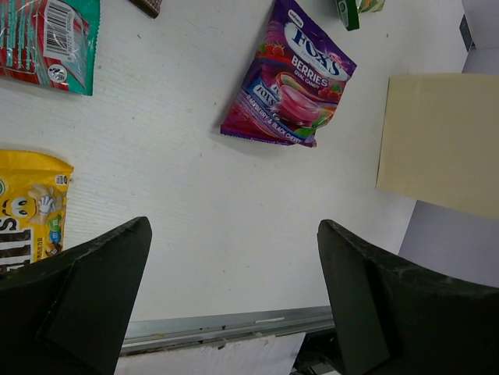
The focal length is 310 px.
- Fingertips to the teal packet seen at (47, 35), what's the distance (centimeters)?
= 17.6
- Need to know: does aligning with the purple packet seen at (299, 74) require a leftward move of the jaws? Yes or no?
= No
- how far till the fingertips are even with the purple packet seen at (299, 74)
Report lengths in centimeters.
= 23.5
